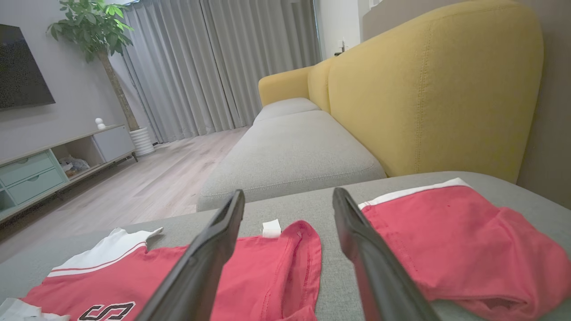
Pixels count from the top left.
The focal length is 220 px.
Tell me: the surface at (215, 70) or the surface at (373, 257), which is nearer the camera?
The surface at (373, 257)
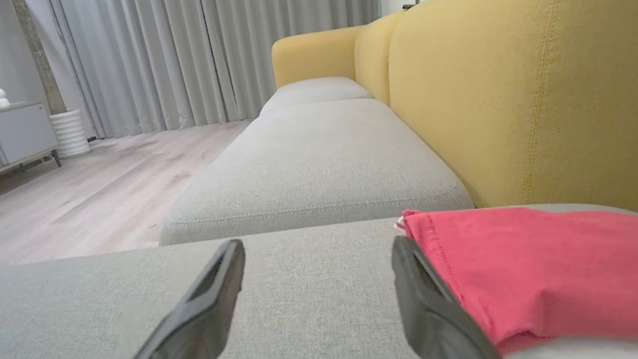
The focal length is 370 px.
Tell me: the surface at (15, 73) or the surface at (567, 39), which is nearer the camera?
The surface at (567, 39)
